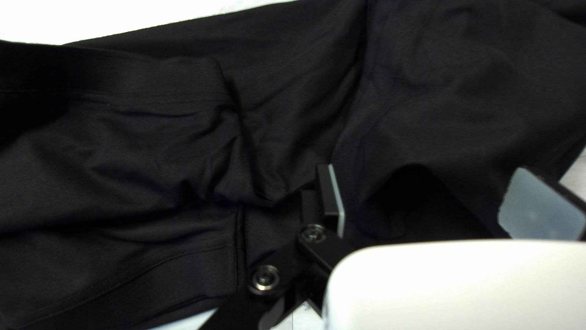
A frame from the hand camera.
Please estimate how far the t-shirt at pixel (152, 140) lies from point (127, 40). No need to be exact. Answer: Roughly 9 cm.
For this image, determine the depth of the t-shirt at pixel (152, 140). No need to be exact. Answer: The t-shirt at pixel (152, 140) sits about 20 cm away.
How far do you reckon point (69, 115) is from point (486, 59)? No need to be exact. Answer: About 25 cm, straight-line.
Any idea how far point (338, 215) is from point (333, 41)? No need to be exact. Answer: I'd say 15 cm.
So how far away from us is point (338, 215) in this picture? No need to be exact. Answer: Around 11 cm.
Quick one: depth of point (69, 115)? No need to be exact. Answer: Looks like 20 cm.
